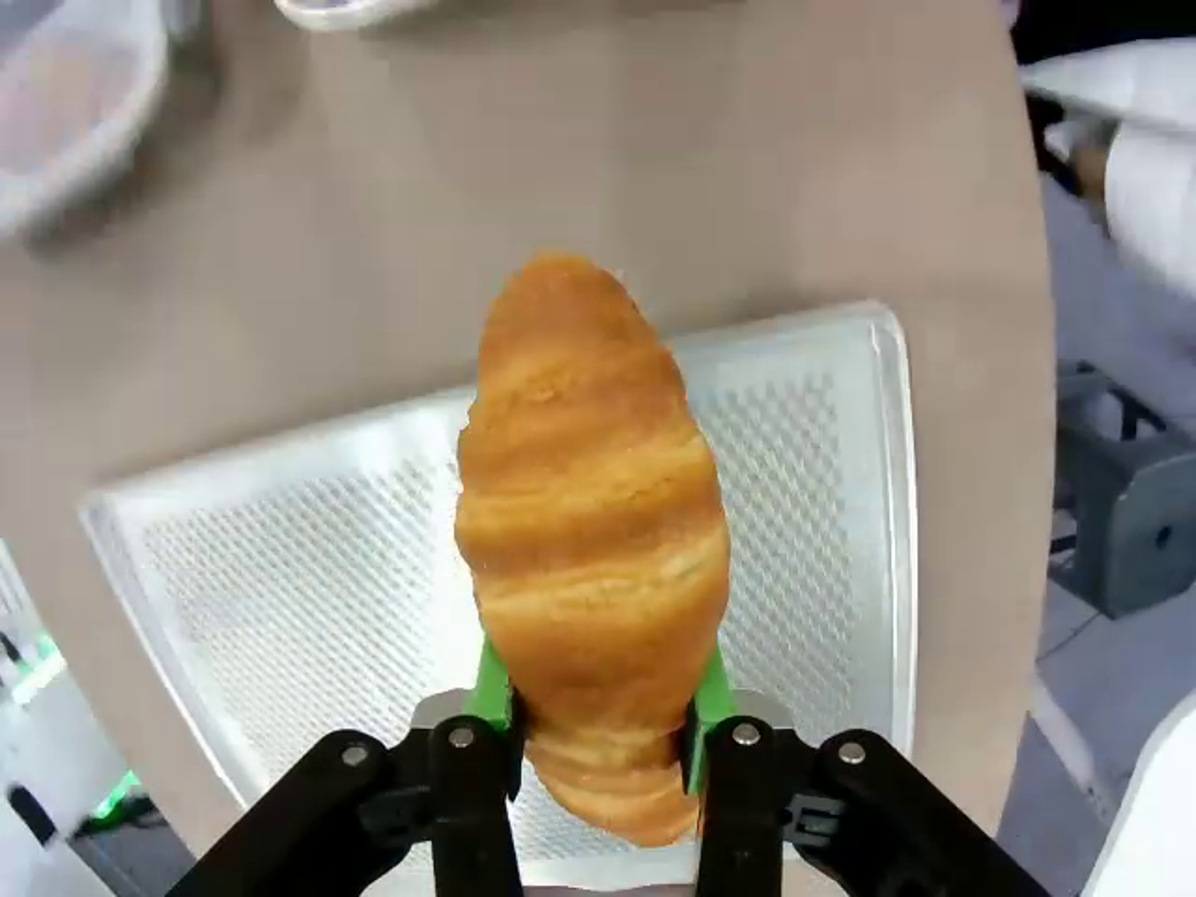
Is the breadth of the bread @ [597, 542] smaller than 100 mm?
yes
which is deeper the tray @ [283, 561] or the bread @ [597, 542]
the tray
